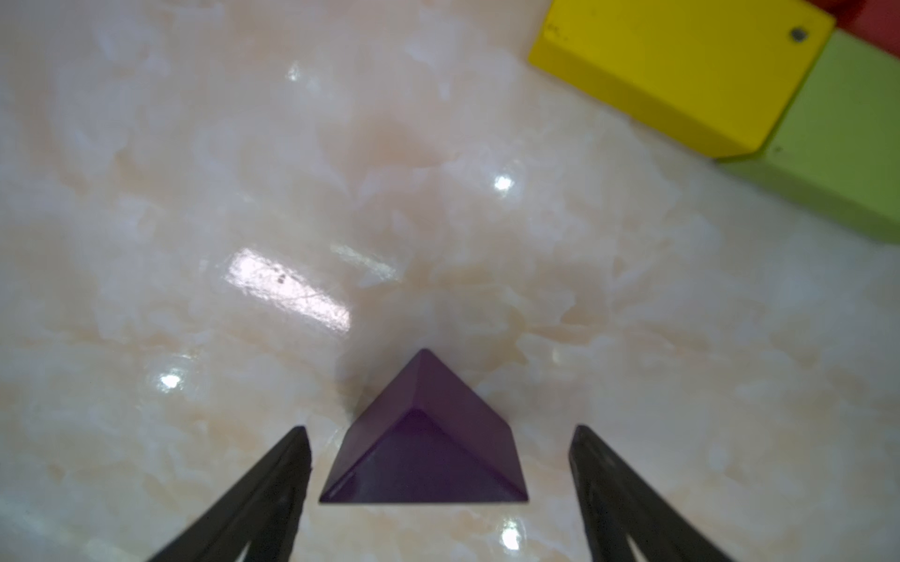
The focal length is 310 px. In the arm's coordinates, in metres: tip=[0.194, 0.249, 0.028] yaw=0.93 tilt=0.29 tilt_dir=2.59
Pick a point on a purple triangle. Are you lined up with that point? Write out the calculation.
Purple triangle: pixel (423, 439)
Going straight down, the gripper lands at: (441, 448)
Gap right in the image ≈ -0.005 m
Gap up in the image ≈ 0.011 m
Image right, in the arm's axes = (cos(yaw), sin(yaw)) = (cos(0.93), sin(0.93)) = (0.598, 0.802)
Image up, in the arm's axes = (-sin(yaw), cos(yaw)) = (-0.802, 0.598)
Move = gap right × image right + gap up × image up = -0.005 × (0.598, 0.802) + 0.011 × (-0.802, 0.598) = (-0.012, 0.003) m
Goal = tip + move = (0.194, 0.249) + (-0.012, 0.003) = (0.182, 0.252) m
Distance to move = √((-0.012)² + 0.003²) = 0.012 m
Lined up (within 0.02 m)? 0.012 < 0.02, so yes
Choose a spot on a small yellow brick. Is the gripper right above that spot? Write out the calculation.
Small yellow brick: pixel (683, 69)
Going straight down, the gripper lands at: (441, 448)
Gap right in the image ≈ 0.058 m
Gap up in the image ≈ 0.098 m
Image right, in the arm's axes = (cos(yaw), sin(yaw)) = (cos(0.93), sin(0.93)) = (0.598, 0.802)
Image up, in the arm's axes = (-sin(yaw), cos(yaw)) = (-0.802, 0.598)
Move = gap right × image right + gap up × image up = 0.058 × (0.598, 0.802) + 0.098 × (-0.802, 0.598) = (-0.044, 0.105) m
Goal = tip + move = (0.194, 0.249) + (-0.044, 0.105) = (0.150, 0.354) m
Distance to move = √((-0.044)² + 0.105²) = 0.114 m
Lined up (within 0.02 m)? 0.114 ≥ 0.02, so no
